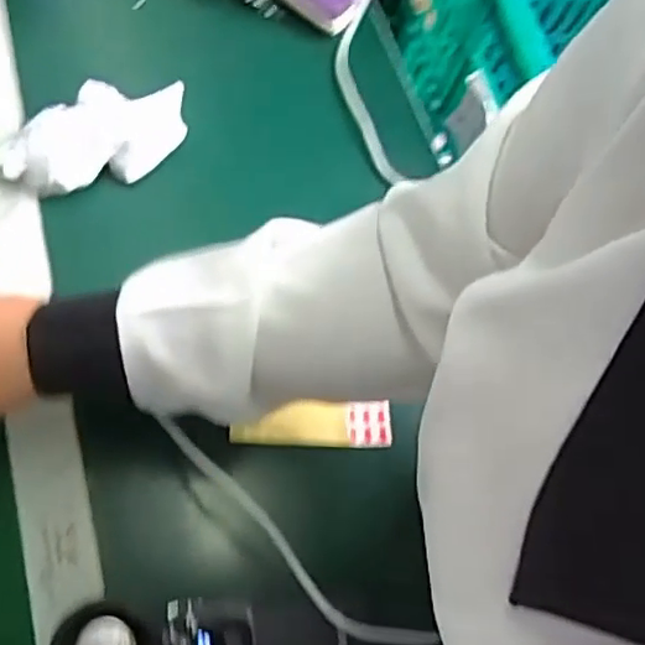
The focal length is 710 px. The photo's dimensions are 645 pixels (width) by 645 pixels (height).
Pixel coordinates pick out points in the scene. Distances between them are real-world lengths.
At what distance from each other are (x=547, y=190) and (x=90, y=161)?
12.49 inches

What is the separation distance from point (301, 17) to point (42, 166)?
247 mm

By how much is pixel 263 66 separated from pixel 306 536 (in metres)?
0.35

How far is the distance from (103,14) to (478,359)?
472 millimetres

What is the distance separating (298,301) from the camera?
0.34 m

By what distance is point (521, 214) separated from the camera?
29.2 centimetres

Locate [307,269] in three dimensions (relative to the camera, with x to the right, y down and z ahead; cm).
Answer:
(-1.1, -2.5, 35.1)

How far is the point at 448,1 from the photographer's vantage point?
68.4cm

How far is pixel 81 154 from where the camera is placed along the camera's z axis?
1.565 ft

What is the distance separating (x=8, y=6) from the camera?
558mm

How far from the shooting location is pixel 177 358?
0.34 metres

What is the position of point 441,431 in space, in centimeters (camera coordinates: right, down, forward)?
(3.6, 3.7, 25.1)

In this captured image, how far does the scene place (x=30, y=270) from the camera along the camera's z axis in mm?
474

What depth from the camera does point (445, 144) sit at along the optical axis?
0.71 m

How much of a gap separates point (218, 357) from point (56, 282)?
195 millimetres

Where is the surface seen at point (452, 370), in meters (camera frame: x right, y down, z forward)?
(0.039, 0.016, 0.247)

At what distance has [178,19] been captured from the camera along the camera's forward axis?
560mm
